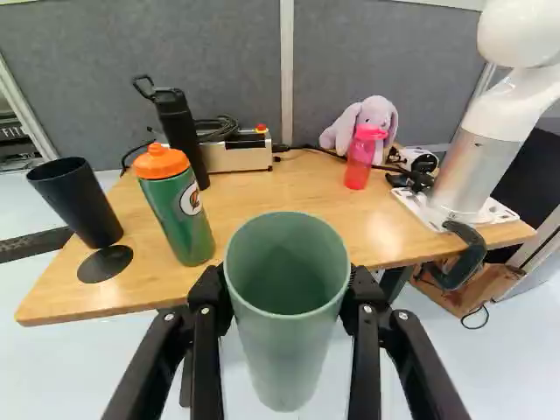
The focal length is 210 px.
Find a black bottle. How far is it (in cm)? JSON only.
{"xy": [170, 101], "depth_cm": 46.9}
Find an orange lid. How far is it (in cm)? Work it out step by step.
Location: (162, 162)
Endpoints: (161, 144), (161, 178)
Size in pixels = 178 - 144 = 34 px
True size ≈ 4.9 cm
Depth = focal length × true size / size in pixels = 210 × 4.9 / 34 = 30.3 cm
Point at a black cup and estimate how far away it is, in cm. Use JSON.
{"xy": [66, 183], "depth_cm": 33.7}
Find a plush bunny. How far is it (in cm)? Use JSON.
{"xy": [376, 111], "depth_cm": 63.1}
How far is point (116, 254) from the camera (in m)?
0.42
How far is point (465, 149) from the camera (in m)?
0.44
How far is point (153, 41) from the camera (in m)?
0.62
